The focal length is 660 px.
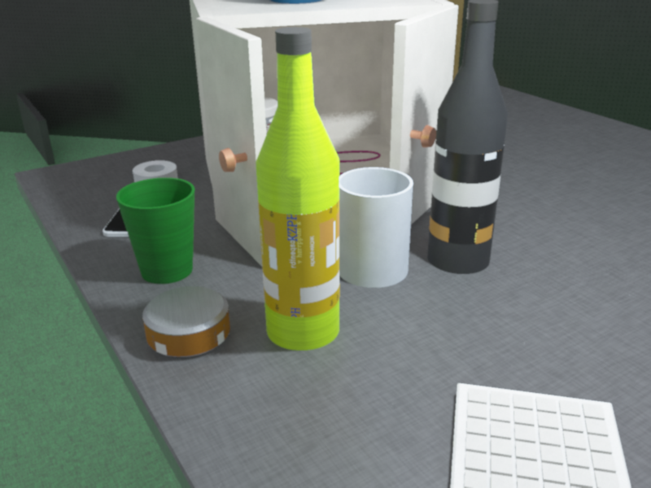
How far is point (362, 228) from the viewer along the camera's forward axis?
72.5 centimetres

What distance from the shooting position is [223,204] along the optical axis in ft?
2.85

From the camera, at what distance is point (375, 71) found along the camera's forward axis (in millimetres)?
1127

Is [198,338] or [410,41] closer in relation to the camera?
[198,338]

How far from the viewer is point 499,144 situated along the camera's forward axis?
0.72 metres

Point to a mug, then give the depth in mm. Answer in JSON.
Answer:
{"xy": [374, 226], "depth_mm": 721}

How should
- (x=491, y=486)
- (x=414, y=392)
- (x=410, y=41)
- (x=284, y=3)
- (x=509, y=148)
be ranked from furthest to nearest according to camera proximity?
(x=509, y=148), (x=284, y=3), (x=410, y=41), (x=414, y=392), (x=491, y=486)

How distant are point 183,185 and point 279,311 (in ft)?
0.74

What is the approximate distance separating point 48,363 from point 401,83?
1.54 meters

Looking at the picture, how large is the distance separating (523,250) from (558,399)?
294 mm

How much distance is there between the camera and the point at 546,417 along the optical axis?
1.791 ft

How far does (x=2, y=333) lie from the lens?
2.04 m

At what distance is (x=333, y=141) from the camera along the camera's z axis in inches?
45.40

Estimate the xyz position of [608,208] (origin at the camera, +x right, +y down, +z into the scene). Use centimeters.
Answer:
(40.1, -5.0, 93.6)

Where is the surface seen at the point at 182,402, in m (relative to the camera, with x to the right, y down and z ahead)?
(-0.128, 0.142, 0.592)

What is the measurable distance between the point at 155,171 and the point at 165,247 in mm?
352

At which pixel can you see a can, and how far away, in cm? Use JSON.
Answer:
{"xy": [186, 321], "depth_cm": 64.2}

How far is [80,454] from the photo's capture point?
1.60 m

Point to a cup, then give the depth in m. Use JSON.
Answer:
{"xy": [160, 227], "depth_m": 0.725}

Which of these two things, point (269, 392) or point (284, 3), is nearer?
point (269, 392)

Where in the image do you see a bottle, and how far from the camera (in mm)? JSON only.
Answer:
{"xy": [299, 207], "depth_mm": 582}
